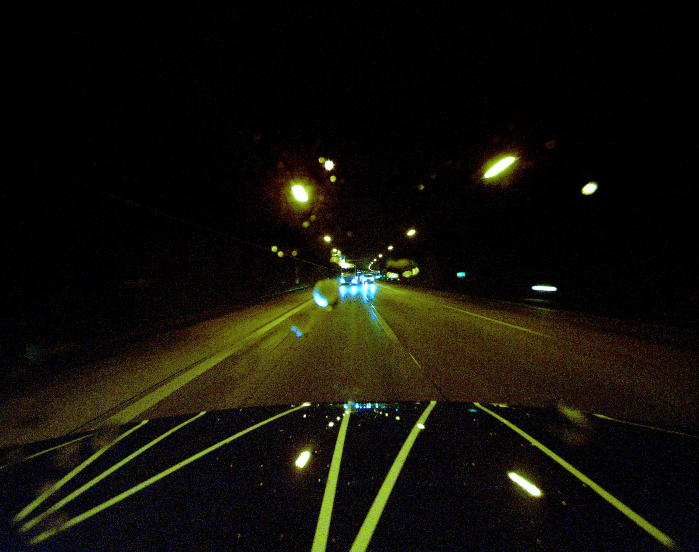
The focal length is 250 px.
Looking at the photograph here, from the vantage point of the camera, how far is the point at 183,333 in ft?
25.2

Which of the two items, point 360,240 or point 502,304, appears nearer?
point 502,304

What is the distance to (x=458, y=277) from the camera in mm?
22181

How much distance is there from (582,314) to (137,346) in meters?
14.3

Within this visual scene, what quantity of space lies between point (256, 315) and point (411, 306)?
7.88 meters

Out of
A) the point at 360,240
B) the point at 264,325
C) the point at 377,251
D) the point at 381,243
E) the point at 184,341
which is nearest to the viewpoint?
the point at 184,341

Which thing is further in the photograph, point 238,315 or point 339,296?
point 339,296

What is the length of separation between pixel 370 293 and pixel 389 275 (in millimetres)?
47775

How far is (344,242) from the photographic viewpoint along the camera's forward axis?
2942 centimetres

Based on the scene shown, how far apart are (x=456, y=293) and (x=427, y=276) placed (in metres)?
11.6

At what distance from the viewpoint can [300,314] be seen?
1092 cm

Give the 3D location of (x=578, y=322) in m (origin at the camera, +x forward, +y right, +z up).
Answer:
(8.20, 7.62, -1.46)

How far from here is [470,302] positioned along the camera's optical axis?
48.6 feet

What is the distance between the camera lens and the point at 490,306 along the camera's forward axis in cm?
1254

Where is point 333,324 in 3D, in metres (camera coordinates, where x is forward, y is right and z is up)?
(8.50, -0.59, -1.58)

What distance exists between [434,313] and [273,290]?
44.9ft

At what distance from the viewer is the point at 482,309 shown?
11.6 metres

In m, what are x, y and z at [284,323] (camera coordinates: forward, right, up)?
(8.80, -2.38, -1.61)

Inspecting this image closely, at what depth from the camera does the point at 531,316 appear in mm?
9503

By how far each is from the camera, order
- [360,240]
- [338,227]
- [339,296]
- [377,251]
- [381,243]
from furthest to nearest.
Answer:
[377,251], [381,243], [360,240], [339,296], [338,227]

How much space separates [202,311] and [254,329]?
13.3 ft

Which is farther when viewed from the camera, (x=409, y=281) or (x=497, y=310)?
(x=409, y=281)

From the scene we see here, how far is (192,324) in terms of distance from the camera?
8.42 m
